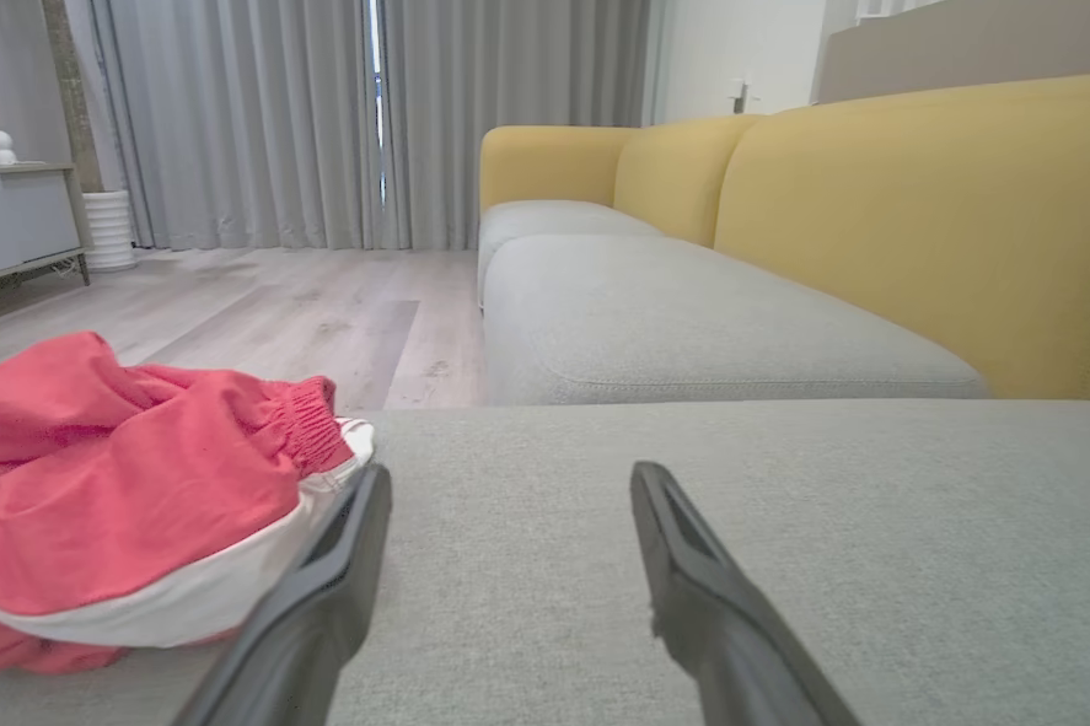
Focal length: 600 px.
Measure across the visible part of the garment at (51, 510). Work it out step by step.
Real size ≈ 14.2 cm
Edges: (28, 671), (78, 333)
Size in pixels = √((78 - 28)² + (671 - 333)²) = 342 px
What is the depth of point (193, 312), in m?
2.196
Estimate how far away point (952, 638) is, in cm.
23.4
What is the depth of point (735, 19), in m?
2.186
